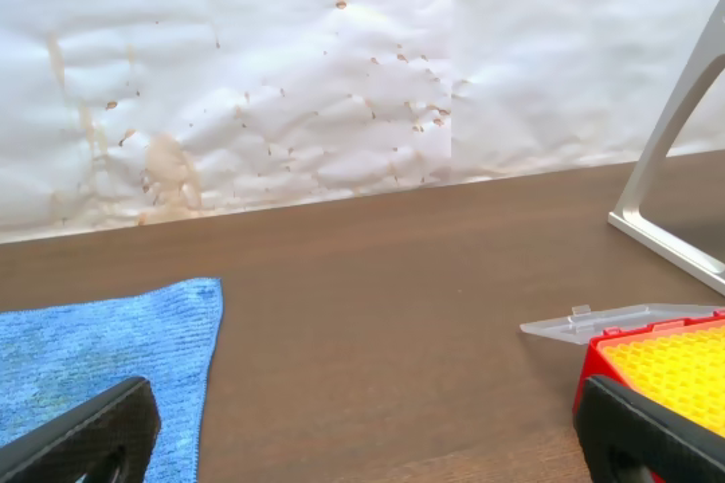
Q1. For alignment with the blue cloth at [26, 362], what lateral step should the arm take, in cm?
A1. left 28.6

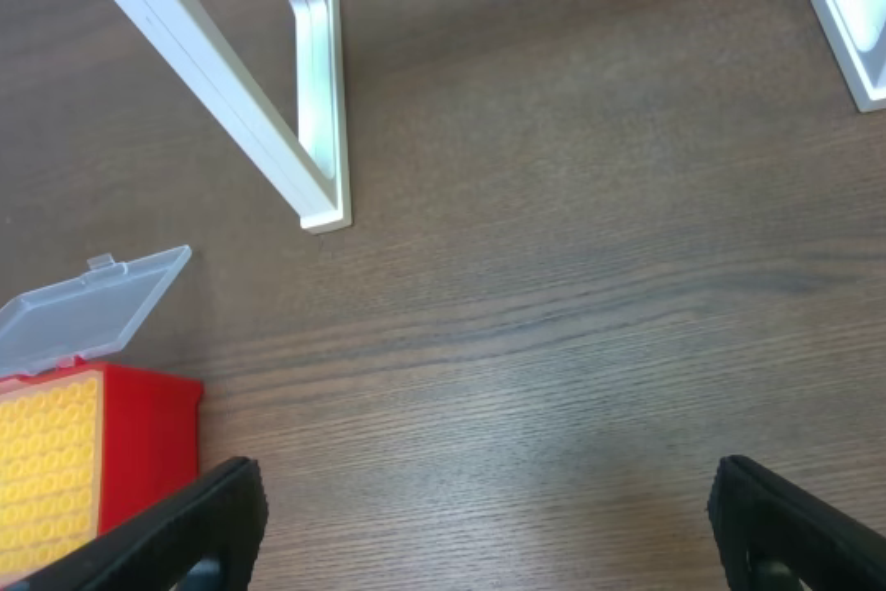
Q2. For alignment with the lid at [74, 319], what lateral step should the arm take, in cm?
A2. left 24.8

